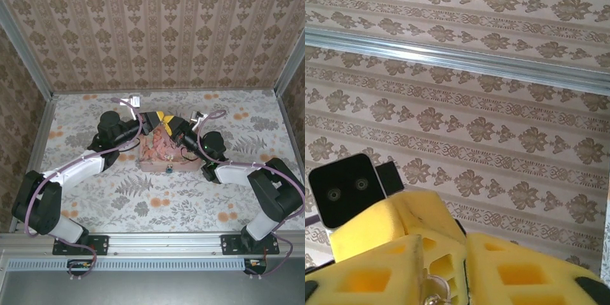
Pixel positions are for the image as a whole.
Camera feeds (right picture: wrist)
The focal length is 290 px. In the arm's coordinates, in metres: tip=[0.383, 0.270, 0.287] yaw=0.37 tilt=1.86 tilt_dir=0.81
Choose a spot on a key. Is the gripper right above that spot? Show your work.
Key: pixel (436, 293)
Spot straight below the gripper: (444, 246)
Error right in the picture ≈ -0.010 m
Error up in the picture ≈ 0.020 m (as if seen from straight overhead; perspective puts the point's pixel below the landing spot)
Picture right, in the arm's axes = (cos(yaw), sin(yaw)) = (cos(0.37), sin(0.37)) = (0.932, 0.362)
Picture up, in the arm's axes = (-sin(yaw), cos(yaw)) = (-0.362, 0.932)
Move = error right · picture right + error up · picture up = -0.010 · (0.932, 0.362) + 0.020 · (-0.362, 0.932) = (-0.017, 0.015) m
Target = tip + move = (0.383, 0.270) + (-0.017, 0.015) = (0.366, 0.285) m
Distance to move = √((-0.017)² + 0.015²) = 0.023 m
Lined up (within 0.02 m)? 0.023 ≥ 0.02, so no
